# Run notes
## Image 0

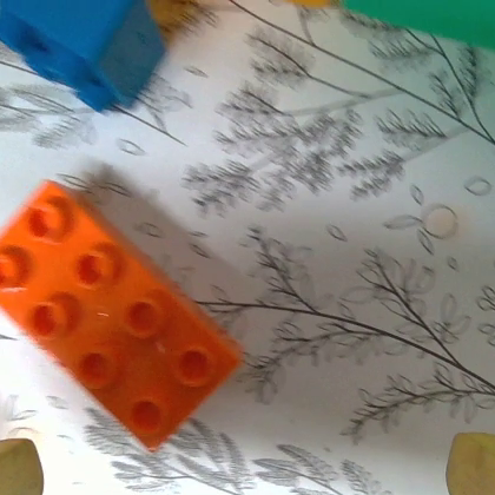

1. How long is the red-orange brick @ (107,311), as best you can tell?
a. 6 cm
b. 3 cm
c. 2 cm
a
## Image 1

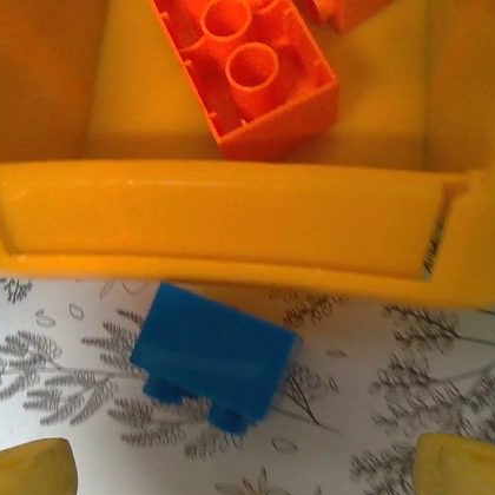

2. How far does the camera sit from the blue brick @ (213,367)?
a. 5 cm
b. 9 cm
b
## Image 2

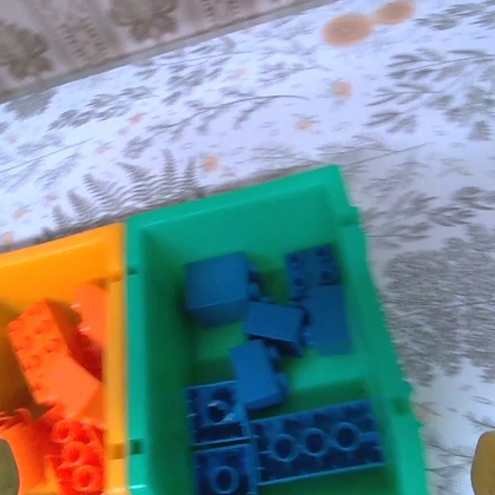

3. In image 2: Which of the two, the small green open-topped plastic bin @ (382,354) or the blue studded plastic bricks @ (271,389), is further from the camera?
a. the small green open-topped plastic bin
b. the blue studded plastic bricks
b
